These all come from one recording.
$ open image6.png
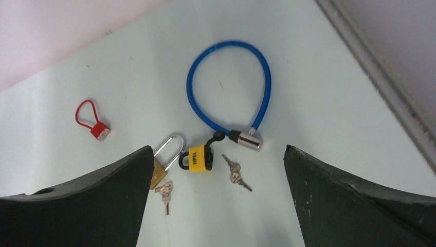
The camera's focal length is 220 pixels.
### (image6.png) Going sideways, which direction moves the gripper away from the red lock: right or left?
Right

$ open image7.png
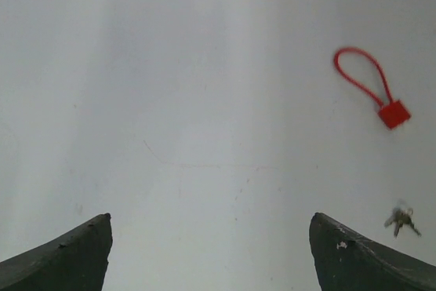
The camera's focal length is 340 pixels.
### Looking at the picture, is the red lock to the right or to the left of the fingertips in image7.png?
Right

